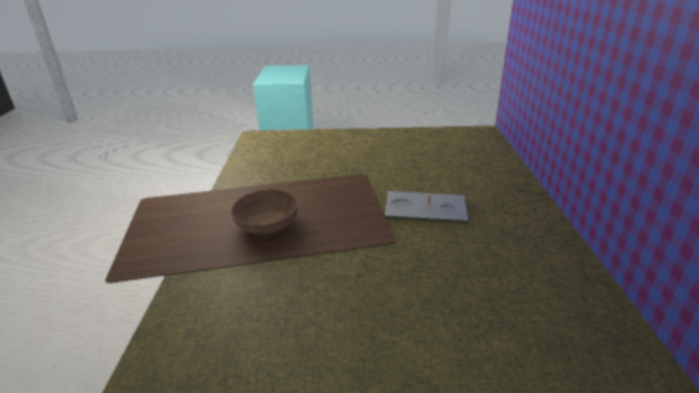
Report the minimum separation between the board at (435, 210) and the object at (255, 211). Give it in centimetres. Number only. 20.2
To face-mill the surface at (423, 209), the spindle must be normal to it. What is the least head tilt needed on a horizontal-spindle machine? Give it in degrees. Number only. 89
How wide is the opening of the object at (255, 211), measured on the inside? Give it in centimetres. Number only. 14.6
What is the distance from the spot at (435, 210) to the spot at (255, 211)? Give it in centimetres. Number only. 42.5
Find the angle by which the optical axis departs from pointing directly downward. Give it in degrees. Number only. 58
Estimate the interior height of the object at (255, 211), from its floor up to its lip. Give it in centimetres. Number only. 4.3
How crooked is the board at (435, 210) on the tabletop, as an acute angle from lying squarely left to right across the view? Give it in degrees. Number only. 8
